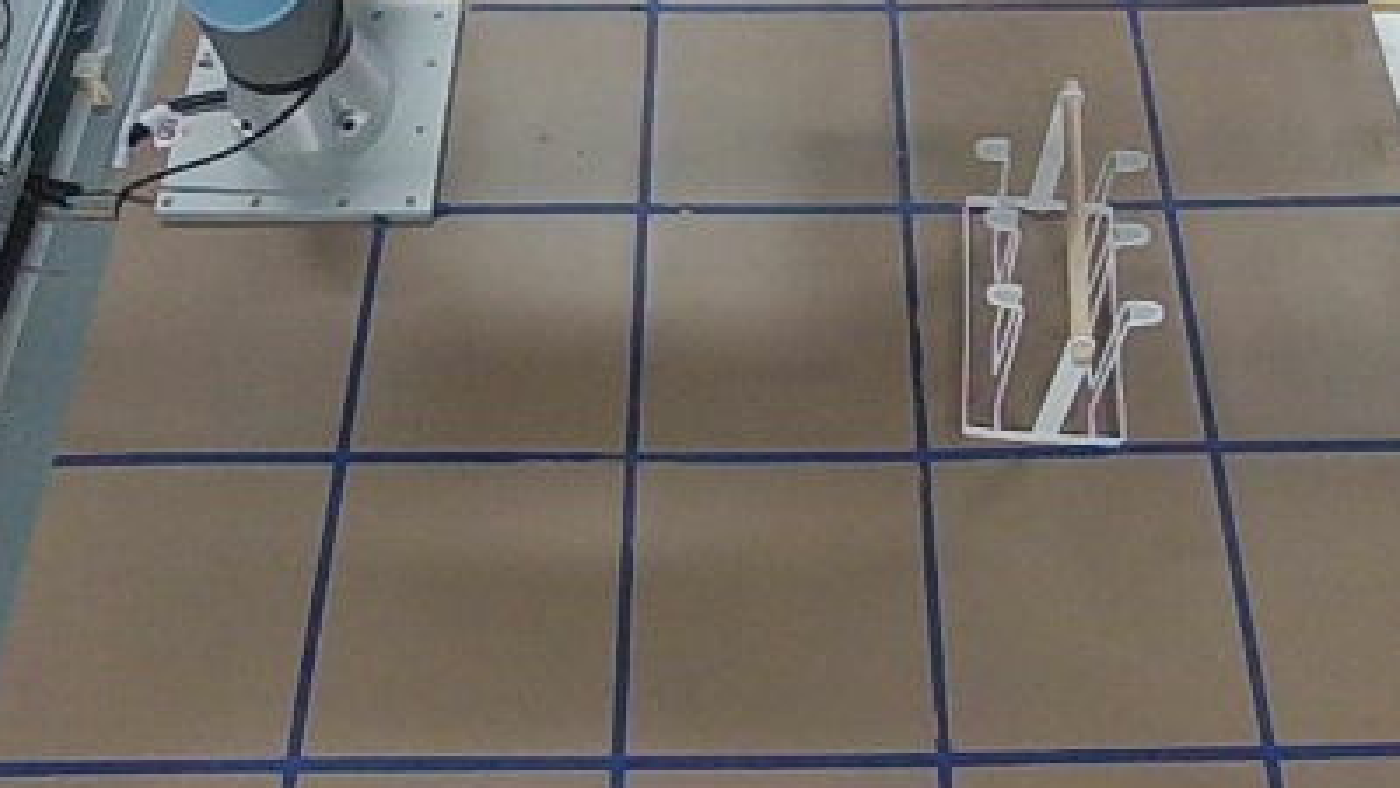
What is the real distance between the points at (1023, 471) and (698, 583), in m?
0.28
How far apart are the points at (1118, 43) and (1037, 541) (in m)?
0.52
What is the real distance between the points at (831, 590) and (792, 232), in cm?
32.7
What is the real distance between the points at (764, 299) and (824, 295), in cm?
5.3
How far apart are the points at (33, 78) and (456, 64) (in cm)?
122.1
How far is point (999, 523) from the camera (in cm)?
103.1
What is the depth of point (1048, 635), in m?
0.99
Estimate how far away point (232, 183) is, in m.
1.18
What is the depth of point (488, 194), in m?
1.19
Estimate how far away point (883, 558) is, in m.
1.02
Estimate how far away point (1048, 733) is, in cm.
95.2
